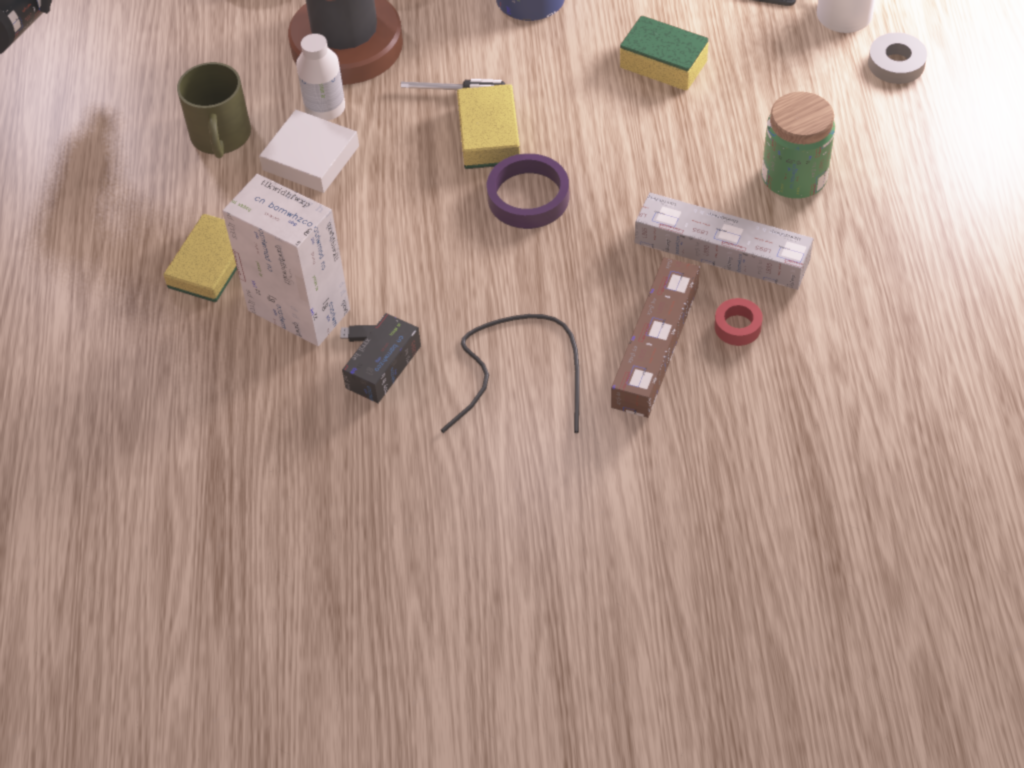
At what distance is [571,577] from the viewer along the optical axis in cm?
179.7

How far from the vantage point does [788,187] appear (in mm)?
2055

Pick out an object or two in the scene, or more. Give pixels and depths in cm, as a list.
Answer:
- sponge [664, 52]: 216.7 cm

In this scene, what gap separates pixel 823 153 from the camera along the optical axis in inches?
79.44

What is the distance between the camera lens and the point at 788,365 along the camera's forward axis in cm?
193.8

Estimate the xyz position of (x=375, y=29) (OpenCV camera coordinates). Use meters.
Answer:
(-0.169, -0.438, 2.212)

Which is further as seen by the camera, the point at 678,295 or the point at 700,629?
the point at 678,295

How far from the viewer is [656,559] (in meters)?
1.80

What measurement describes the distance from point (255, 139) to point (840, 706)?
981mm

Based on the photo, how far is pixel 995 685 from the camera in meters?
1.71

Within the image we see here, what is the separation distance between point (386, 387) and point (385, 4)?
1.876 feet

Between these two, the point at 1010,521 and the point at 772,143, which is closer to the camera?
the point at 1010,521

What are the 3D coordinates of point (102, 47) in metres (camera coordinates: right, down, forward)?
(-0.519, -0.426, 2.268)

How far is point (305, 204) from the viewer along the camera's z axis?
1872 mm

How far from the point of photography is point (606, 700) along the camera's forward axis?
171.7cm

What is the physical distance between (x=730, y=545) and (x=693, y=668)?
0.14m

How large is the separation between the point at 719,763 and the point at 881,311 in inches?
22.45

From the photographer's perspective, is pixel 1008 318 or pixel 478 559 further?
pixel 1008 318
